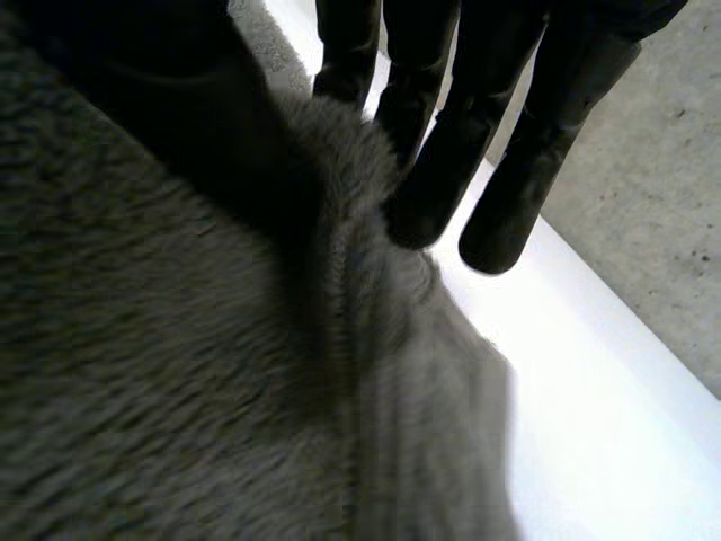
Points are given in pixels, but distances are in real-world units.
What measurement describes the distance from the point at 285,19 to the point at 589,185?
362mm

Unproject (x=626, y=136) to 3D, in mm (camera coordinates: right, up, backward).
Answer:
(268, 129, -436)

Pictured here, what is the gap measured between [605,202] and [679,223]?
67 mm

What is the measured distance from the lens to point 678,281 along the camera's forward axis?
416 millimetres

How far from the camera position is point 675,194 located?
414 millimetres

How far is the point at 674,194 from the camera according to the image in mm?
414

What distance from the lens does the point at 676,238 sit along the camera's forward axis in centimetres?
41.5

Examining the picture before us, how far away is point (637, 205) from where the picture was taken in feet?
1.42

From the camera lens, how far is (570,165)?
18.49 inches

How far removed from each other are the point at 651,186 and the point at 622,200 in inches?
1.07

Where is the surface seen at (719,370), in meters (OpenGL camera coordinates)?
(0.331, -0.094, -0.401)

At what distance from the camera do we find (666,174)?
0.42 metres

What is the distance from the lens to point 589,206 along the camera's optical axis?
460mm

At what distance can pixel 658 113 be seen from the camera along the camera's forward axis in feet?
1.37

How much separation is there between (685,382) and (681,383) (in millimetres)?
11

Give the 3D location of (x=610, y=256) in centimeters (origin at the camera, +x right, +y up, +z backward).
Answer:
(25.9, 1.1, -45.1)

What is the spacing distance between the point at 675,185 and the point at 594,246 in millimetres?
89

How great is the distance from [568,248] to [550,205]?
0.06 m
